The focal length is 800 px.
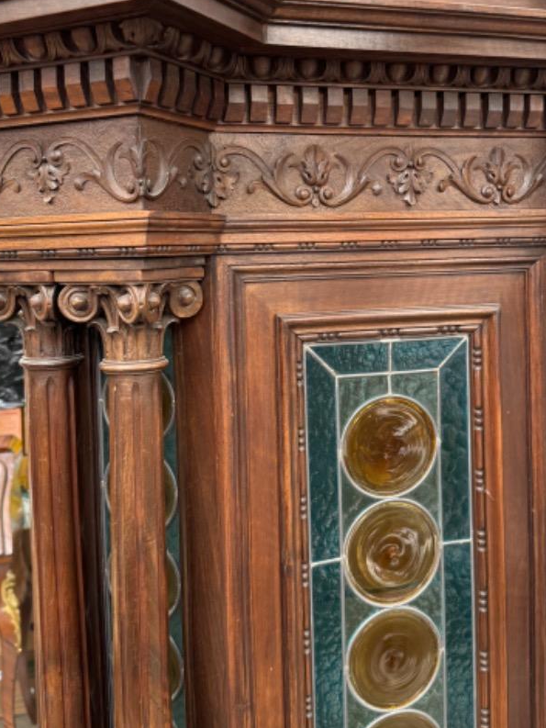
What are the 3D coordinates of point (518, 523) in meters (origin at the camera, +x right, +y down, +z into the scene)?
(0.28, 0.18, 0.91)

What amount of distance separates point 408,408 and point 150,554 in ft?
1.01

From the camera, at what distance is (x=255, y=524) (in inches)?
32.0

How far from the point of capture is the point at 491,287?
871 mm

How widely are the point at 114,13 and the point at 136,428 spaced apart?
341 millimetres

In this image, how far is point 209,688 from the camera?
0.83m

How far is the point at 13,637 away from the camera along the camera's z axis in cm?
217

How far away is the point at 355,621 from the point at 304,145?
0.50 meters

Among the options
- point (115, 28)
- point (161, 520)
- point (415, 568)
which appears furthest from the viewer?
point (415, 568)

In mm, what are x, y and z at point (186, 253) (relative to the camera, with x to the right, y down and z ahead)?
(-78, -100, 723)

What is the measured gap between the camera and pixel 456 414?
0.88 m

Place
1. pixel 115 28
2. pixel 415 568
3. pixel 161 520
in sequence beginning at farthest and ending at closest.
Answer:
pixel 415 568
pixel 161 520
pixel 115 28

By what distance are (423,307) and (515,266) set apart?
0.41ft

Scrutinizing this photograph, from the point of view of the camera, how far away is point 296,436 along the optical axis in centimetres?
82

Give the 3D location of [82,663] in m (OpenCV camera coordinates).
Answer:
(-0.19, 0.30, 0.83)

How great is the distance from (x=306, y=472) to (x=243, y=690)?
222 mm

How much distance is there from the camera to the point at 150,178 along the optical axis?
67 centimetres

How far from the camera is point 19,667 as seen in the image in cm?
237

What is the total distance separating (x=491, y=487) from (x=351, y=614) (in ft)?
0.68

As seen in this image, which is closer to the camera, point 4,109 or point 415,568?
point 4,109

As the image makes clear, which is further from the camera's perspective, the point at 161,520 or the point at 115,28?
the point at 161,520

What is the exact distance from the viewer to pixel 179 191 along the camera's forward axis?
710mm
